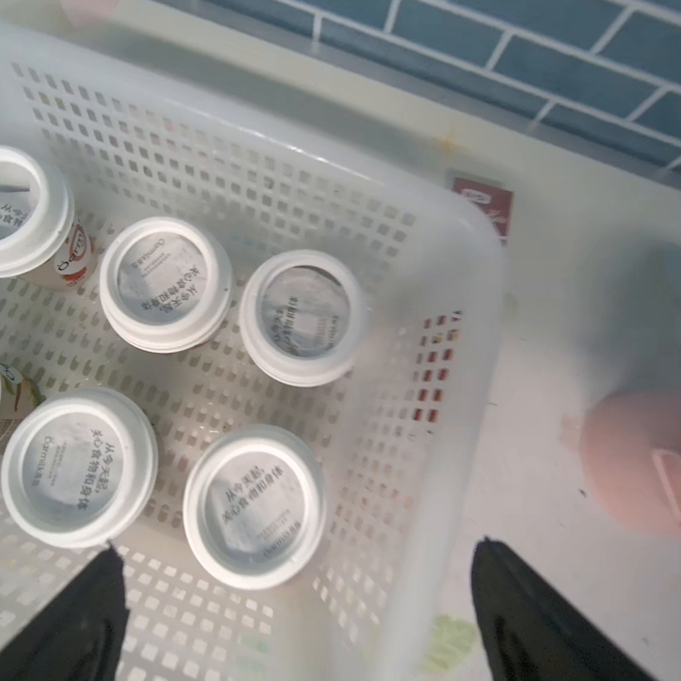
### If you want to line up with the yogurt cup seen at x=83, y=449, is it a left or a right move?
left

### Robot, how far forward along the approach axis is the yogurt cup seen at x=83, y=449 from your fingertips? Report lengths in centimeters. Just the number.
9.8

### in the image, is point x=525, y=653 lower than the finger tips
yes

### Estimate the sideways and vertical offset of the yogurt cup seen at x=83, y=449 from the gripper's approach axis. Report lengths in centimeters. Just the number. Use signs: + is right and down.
(-10.7, 5.9)

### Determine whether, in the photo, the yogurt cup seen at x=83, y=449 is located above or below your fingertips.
above

